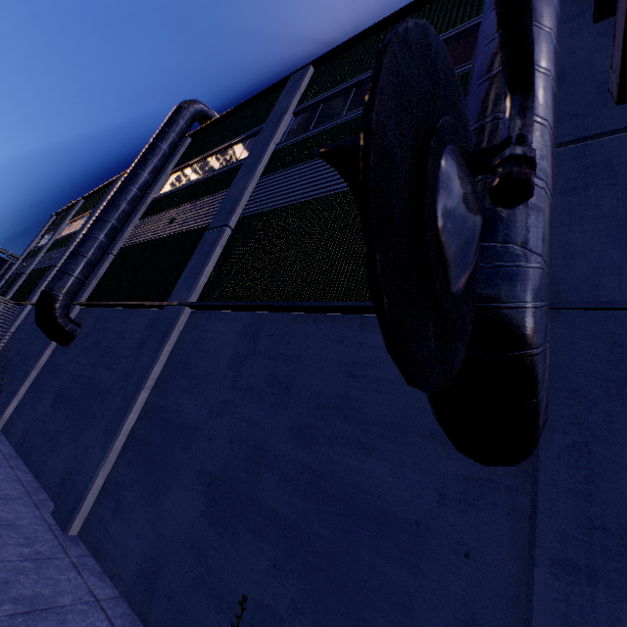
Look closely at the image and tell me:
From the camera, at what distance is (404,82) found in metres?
0.51

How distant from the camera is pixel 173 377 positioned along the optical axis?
6.79 metres

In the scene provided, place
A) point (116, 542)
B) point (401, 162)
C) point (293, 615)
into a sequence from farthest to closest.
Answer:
point (116, 542)
point (293, 615)
point (401, 162)

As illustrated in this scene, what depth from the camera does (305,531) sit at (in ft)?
12.3

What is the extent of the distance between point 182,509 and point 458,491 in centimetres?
414

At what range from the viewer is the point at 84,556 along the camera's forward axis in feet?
17.7

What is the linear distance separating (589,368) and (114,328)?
441 inches

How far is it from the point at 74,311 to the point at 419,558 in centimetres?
1436

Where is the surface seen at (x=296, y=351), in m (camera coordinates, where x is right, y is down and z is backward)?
(-0.29, 0.63, -5.24)

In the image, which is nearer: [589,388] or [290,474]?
[589,388]

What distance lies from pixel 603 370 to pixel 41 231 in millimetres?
40453

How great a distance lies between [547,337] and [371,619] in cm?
311

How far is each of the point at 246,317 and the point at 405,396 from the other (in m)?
3.69

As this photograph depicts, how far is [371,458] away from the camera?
3.76 m

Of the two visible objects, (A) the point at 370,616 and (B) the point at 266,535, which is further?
(B) the point at 266,535

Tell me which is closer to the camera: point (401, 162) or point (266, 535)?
point (401, 162)

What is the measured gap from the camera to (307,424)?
4.45 meters

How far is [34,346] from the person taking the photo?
13.5 metres

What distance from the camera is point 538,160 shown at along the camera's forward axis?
2.93 meters

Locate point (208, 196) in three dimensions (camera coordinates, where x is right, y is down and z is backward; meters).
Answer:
(-3.69, -4.10, -10.99)

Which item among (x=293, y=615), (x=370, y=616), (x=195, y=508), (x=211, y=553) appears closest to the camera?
(x=370, y=616)

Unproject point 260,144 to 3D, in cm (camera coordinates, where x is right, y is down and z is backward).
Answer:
(-173, -546, -1013)

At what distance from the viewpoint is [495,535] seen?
112 inches
